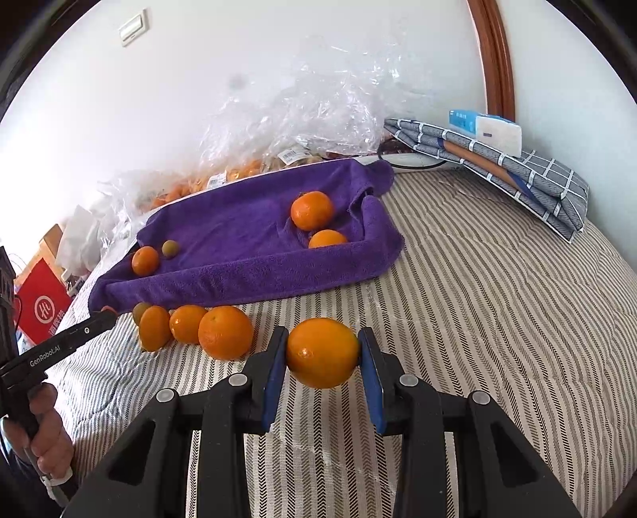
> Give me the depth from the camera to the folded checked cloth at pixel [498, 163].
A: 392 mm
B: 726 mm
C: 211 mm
C
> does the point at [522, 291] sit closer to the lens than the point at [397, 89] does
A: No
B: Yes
B
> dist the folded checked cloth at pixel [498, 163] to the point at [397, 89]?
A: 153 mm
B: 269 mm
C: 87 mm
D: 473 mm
A
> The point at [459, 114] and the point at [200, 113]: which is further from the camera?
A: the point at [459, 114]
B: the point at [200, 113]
B
